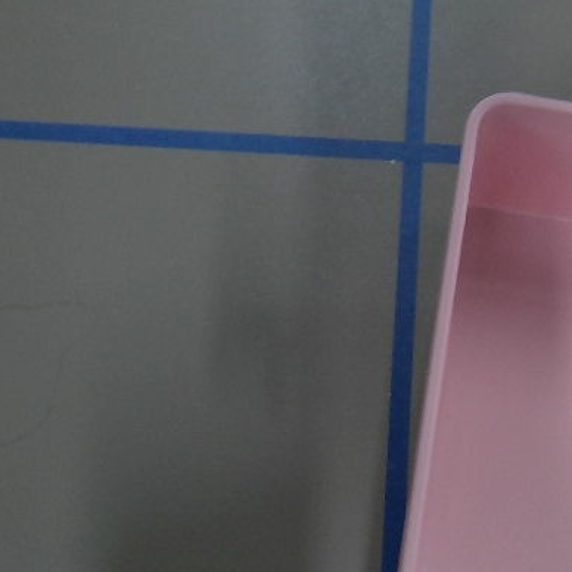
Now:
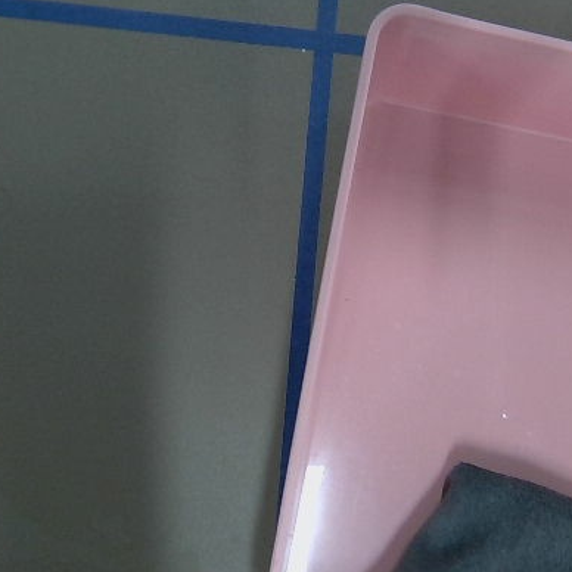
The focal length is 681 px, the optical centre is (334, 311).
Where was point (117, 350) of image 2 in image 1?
[199, 477]
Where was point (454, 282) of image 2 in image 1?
[570, 396]
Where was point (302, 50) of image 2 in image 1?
[392, 162]
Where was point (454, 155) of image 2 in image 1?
[559, 258]
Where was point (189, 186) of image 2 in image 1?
[277, 301]
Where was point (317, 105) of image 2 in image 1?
[409, 214]
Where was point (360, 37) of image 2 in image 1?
[450, 144]
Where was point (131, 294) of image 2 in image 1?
[216, 415]
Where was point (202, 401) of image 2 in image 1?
[290, 536]
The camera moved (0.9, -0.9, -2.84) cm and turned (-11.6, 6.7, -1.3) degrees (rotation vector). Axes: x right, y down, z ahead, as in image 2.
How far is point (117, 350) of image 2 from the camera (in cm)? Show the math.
In image 1: (199, 477)
Lens distortion: small
With the camera's turn undone = (199, 477) rotated by (11.6, -6.7, 1.3) degrees = (116, 335)
Disparity in y = 335 - 350 = -15 px
Pixels from centre = 335 - 311 = 24 px
Depth = (focal length * move down - pixels from centre * move ahead) / disparity = (681 * (-0.9) - 24 * (-2.84)) / (-15) = (-612.9 - (-68.16)) / (-15) = -544.74 / (-15) = 36.3 cm
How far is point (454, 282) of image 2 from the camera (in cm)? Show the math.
In image 1: (570, 396)
Lens distortion: small
With the camera's turn undone = (570, 396) rotated by (11.6, -6.7, 1.3) degrees = (482, 261)
Disparity in x = 482 - 454 = 28 px
Pixels from centre = 482 - 334 = 148 px
Depth = (focal length * move right - pixels from centre * move ahead) / disparity = (681 * 0.9 - 148 * (-2.84)) / 28 = (612.9 - (-420.32)) / 28 = 1033.22 / 28 = 36.9 cm
